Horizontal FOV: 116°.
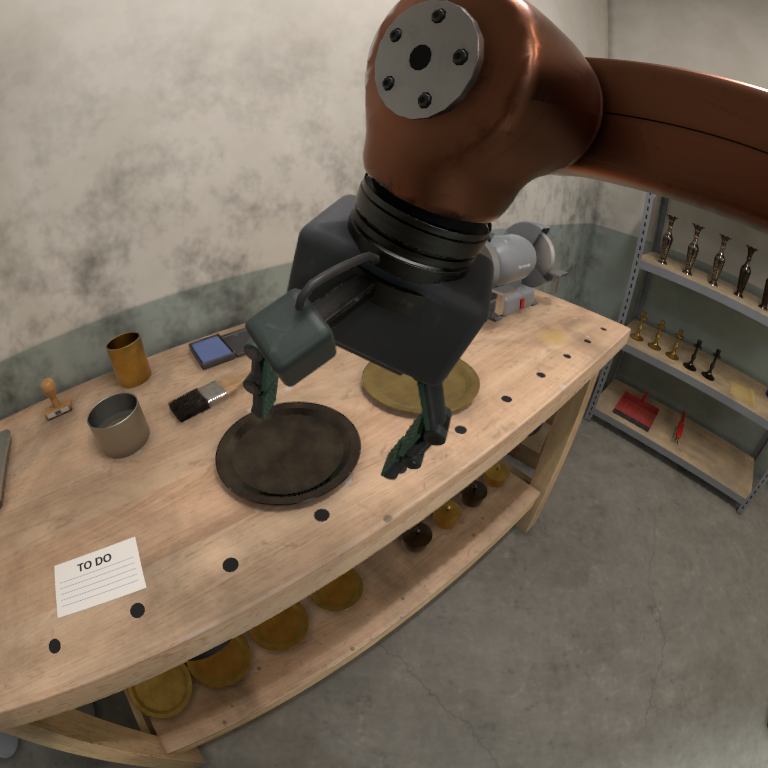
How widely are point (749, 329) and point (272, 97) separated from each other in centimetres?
231.2

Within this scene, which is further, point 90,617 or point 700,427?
point 700,427

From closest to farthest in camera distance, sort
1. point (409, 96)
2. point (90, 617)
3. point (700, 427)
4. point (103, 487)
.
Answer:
point (409, 96)
point (90, 617)
point (103, 487)
point (700, 427)

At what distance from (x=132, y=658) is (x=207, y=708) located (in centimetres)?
65.7

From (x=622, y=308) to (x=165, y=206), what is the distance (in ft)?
6.07

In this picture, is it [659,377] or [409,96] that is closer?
[409,96]

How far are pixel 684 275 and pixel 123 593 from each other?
2.03 metres

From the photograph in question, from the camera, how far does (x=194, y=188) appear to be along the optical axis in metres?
0.62

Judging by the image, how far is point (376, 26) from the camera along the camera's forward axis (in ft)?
2.12

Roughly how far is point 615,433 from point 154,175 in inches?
89.04

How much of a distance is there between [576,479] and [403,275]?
1.75m

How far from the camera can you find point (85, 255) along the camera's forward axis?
53.5 centimetres

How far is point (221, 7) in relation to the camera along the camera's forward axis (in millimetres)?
434

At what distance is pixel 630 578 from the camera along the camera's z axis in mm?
1120

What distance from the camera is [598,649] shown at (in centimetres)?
91.1

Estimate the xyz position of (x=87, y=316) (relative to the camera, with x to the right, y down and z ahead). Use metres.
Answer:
(-0.591, -0.135, 0.587)

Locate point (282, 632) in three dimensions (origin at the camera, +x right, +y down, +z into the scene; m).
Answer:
(-0.262, 0.641, 0.809)

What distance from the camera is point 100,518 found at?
0.37 metres

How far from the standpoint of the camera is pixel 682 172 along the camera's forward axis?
102 mm

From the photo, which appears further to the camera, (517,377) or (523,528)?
(523,528)

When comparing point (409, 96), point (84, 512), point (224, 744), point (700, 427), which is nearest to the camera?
point (409, 96)

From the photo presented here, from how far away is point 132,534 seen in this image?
363mm

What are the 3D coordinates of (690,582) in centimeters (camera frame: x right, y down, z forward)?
(125.7, 81.4, 104.2)
